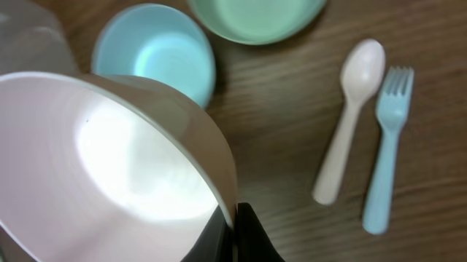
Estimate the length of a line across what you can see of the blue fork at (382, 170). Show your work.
True size ≈ 15.9 cm
Opposite edges: (373, 234), (399, 67)
Size in the image = √((399 − 373)² + (234 − 67)²) = 169 px
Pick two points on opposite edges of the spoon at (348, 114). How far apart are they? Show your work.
True size ≈ 15.9 cm
Opposite edges: (319, 202), (373, 40)
Size in the image = √((373 − 319)² + (202 − 40)²) = 171 px
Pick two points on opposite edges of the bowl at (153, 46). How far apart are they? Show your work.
True size ≈ 11.3 cm
Opposite edges: (103, 31), (214, 66)
Size in the image = √((214 − 103)² + (66 − 31)²) = 116 px
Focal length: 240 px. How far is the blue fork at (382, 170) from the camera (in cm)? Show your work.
Distance = focal length × true size ÷ size in the image = 240 × 15.9 ÷ 169 = 22.6 cm
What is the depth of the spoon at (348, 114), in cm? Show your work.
Distance = focal length × true size ÷ size in the image = 240 × 15.9 ÷ 171 = 22.3 cm
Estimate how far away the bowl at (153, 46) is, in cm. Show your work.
Distance = focal length × true size ÷ size in the image = 240 × 11.3 ÷ 116 = 23.4 cm
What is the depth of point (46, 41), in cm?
29.0
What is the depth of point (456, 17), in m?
0.200
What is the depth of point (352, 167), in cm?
23.4
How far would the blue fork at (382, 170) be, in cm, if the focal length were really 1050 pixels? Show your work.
Distance = focal length × true size ÷ size in the image = 1050 × 15.9 ÷ 169 = 98.8 cm
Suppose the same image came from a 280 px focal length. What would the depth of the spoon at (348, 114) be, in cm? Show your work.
Distance = focal length × true size ÷ size in the image = 280 × 15.9 ÷ 171 = 26.0 cm
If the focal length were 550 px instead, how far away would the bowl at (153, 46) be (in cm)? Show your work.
Distance = focal length × true size ÷ size in the image = 550 × 11.3 ÷ 116 = 53.6 cm
